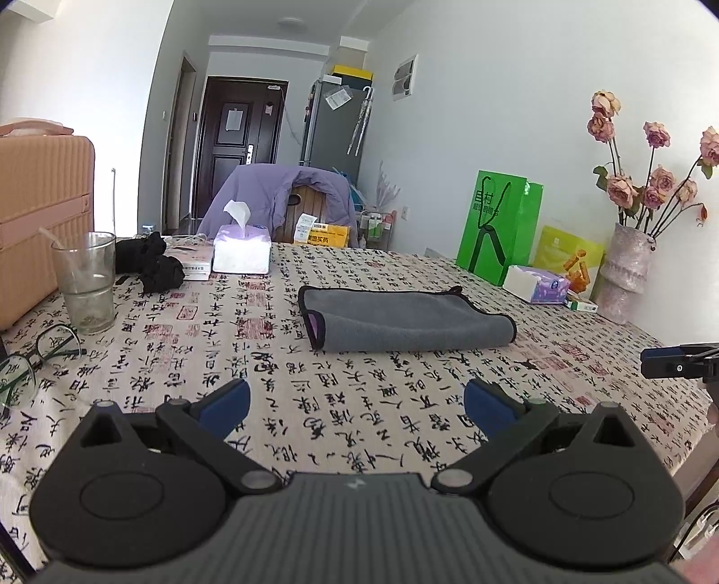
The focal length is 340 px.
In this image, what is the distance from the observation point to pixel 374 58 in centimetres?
292.7

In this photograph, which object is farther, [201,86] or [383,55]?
[201,86]

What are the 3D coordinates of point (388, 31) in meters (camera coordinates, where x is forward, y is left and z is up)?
(2.551, -0.307, 2.681)

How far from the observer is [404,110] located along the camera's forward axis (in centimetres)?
222.6

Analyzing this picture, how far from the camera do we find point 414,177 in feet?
6.857

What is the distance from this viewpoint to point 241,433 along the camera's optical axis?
0.243 m

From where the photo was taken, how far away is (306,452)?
9.47 inches

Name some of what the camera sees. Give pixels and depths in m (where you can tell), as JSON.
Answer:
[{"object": "purple jacket", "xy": [255, 192], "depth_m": 1.130}, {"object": "green bag", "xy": [499, 224], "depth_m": 0.771}, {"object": "grey towel", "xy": [405, 319]}, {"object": "pink suitcase", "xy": [32, 224]}, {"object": "black cloth", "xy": [151, 260], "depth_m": 0.449}, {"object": "table", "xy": [360, 422], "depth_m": 0.284}]

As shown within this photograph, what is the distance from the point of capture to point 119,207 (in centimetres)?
227.5

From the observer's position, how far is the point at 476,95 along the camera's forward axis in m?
1.406

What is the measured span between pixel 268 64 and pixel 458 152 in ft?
12.909

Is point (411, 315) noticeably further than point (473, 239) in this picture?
No

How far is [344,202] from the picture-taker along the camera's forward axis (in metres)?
1.222

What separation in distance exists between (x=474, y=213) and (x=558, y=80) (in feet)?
2.437

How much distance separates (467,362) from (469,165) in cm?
140.3

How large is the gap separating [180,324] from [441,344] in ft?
1.101

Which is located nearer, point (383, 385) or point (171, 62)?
point (383, 385)

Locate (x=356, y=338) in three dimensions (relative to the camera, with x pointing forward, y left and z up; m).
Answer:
(0.388, 0.001, -0.045)
